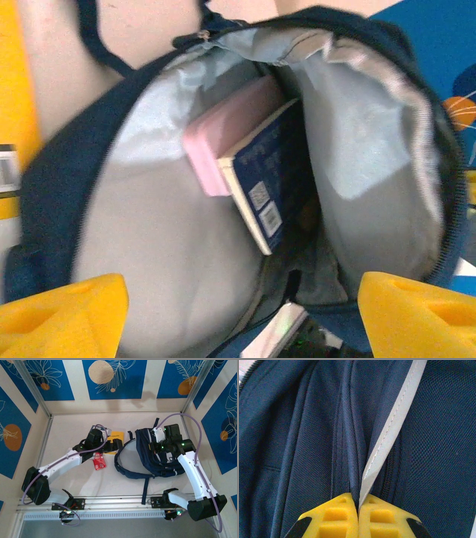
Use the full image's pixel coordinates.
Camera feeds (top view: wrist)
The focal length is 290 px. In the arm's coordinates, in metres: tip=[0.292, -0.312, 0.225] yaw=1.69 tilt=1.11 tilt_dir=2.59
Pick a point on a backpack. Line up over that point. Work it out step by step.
Backpack: at (60, 172)
Where the gripper would land: (34, 279)
Error right in the image ~ -0.019 m, after correcting for the viewing angle (in raw pixels, the point is right of the landing spot)
Error up in the image ~ 0.063 m
Image right, in the arm's axes = (cos(yaw), sin(yaw)) = (cos(1.69), sin(1.69)) = (-0.119, 0.993)
Image up, in the arm's axes = (-sin(yaw), cos(yaw)) = (-0.993, -0.119)
Move = error right * image right + error up * image up = -0.019 * (-0.119, 0.993) + 0.063 * (-0.993, -0.119) = (-0.060, -0.026) m
Target = tip + move = (0.292, -0.312) + (-0.060, -0.026) = (0.232, -0.338) m
Length of the move = sqrt((-0.060)**2 + (-0.026)**2) = 0.065 m
Lined up to begin with (within 0.02 m)? 0.065 >= 0.02, so no
